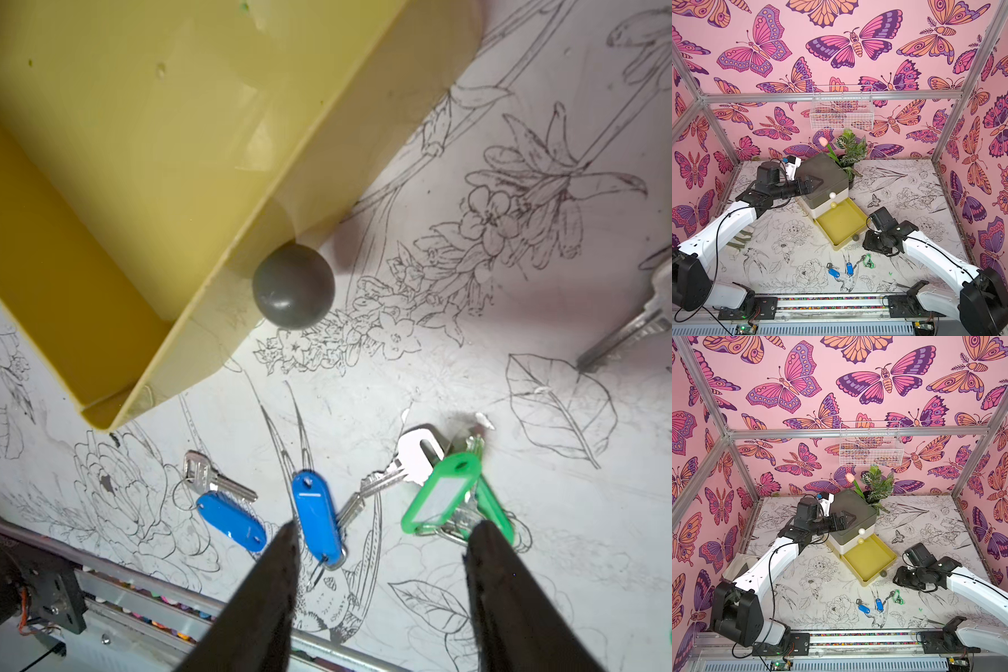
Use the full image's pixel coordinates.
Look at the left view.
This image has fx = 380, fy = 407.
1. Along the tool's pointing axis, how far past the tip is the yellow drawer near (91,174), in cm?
Roughly 14.1 centimeters ahead of the tips.
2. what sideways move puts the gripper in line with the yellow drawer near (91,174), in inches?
6.0 inches to the left to line up with the yellow drawer near (91,174).
